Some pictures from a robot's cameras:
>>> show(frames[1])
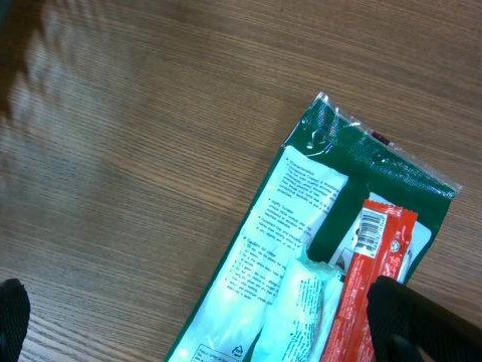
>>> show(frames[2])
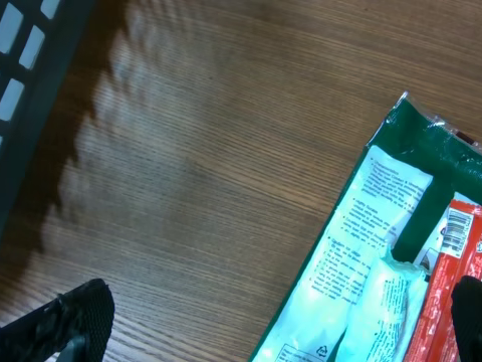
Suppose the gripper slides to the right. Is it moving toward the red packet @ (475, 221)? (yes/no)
yes
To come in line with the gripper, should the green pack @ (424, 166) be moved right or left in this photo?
left
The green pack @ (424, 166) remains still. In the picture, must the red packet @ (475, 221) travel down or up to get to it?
up
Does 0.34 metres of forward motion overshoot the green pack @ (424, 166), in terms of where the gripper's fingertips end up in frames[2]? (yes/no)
yes
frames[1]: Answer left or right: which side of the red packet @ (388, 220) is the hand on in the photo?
left
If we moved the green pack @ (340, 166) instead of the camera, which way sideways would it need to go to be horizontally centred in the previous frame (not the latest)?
left
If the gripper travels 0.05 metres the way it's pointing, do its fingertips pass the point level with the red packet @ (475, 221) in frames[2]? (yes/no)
no
